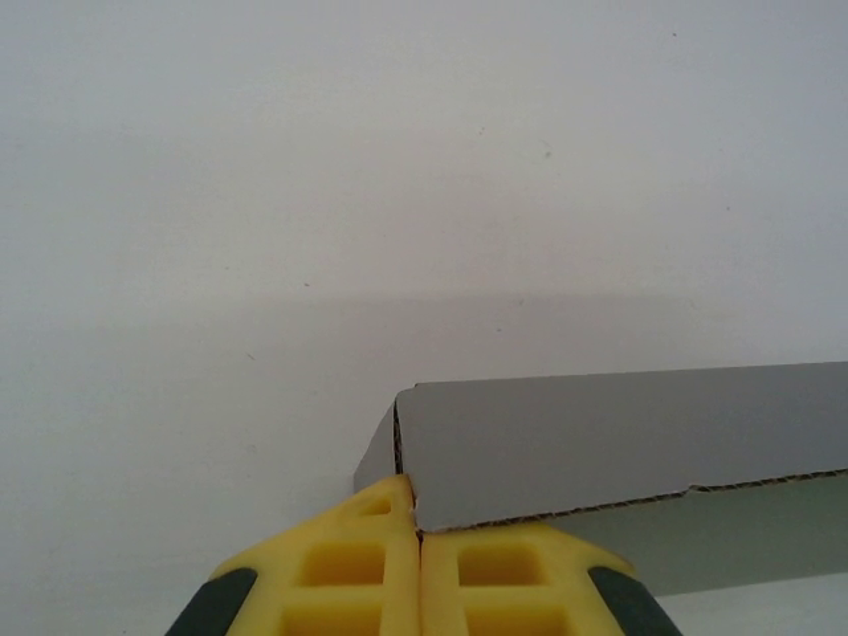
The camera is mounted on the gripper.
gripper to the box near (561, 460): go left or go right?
right
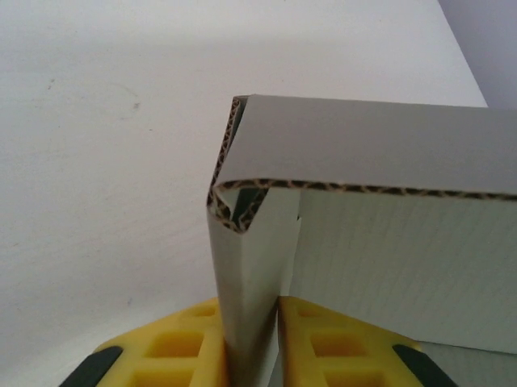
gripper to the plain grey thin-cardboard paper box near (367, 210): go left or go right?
right
